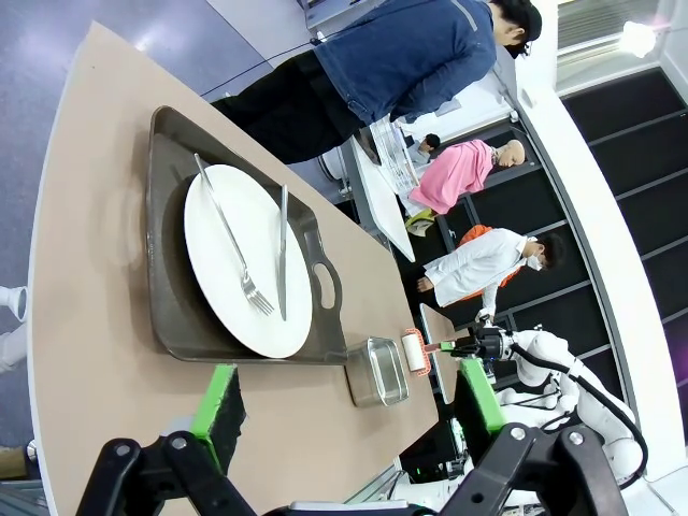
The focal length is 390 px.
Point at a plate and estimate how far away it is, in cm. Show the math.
Pixel: (252, 212)
Edge pixels: (207, 167), (288, 356)
Span in pixels = √((288 - 207)² + (356 - 167)²) = 206 px
Physical span ≈ 24.9 cm
Distance = focal length × physical span / span in pixels = 390 × 24.9 / 206 = 47.1 cm
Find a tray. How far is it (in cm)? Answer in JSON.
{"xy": [189, 330], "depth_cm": 35.1}
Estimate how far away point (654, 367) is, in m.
3.085
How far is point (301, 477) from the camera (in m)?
0.429
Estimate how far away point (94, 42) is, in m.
0.325
